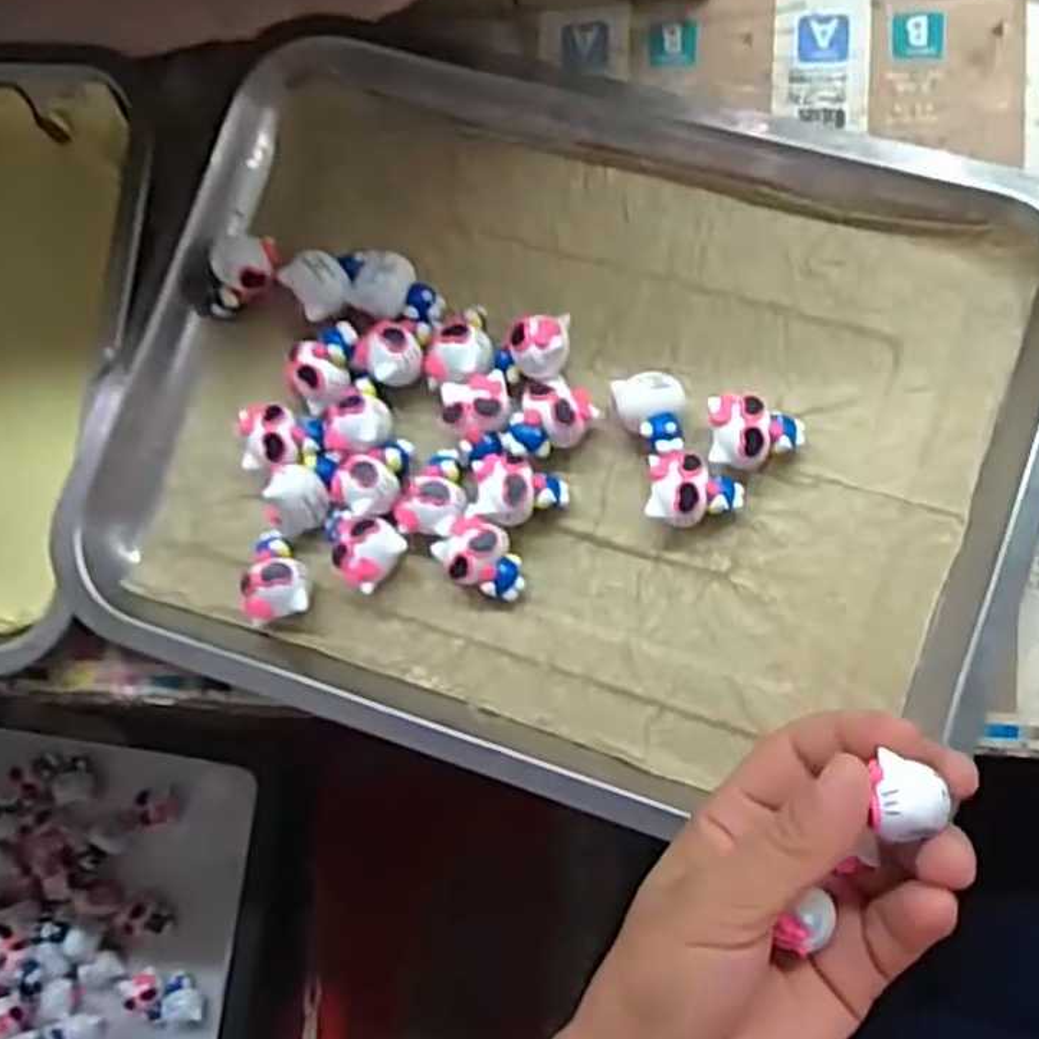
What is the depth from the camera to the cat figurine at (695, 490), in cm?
34.1
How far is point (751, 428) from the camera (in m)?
0.330
